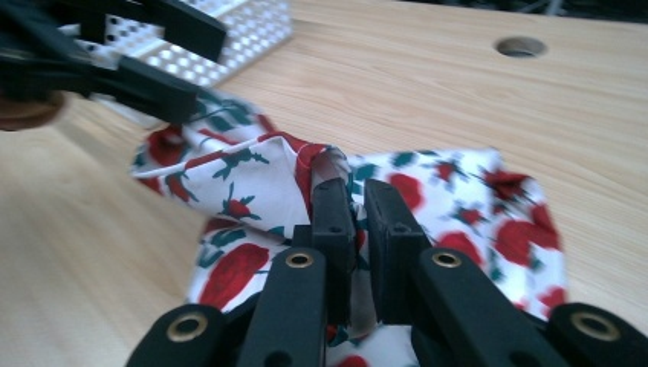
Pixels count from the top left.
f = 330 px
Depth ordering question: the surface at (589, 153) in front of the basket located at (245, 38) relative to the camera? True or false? True
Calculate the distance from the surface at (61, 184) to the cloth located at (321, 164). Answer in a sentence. The vector from the surface at (61, 184) to the cloth located at (321, 164) has a length of 31.7 centimetres.
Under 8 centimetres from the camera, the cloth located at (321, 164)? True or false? False
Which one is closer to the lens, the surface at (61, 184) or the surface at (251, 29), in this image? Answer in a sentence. Between the surface at (61, 184) and the surface at (251, 29), the one more in the foreground is the surface at (61, 184).
